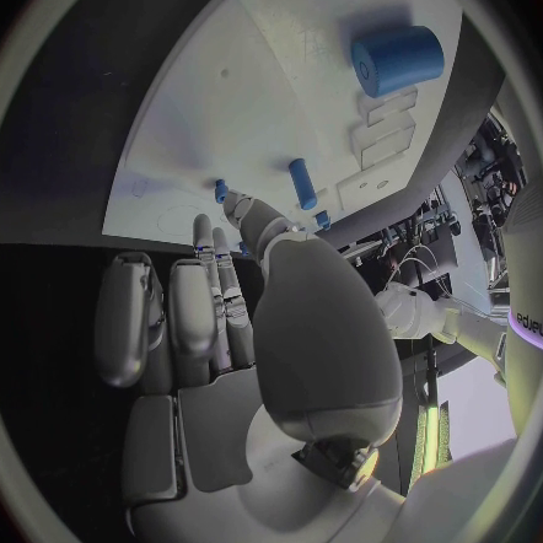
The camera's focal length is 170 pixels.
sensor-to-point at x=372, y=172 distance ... 0.198 meters
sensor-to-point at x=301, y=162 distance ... 0.143 meters
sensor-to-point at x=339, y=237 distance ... 0.539 meters
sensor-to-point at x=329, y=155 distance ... 0.162 meters
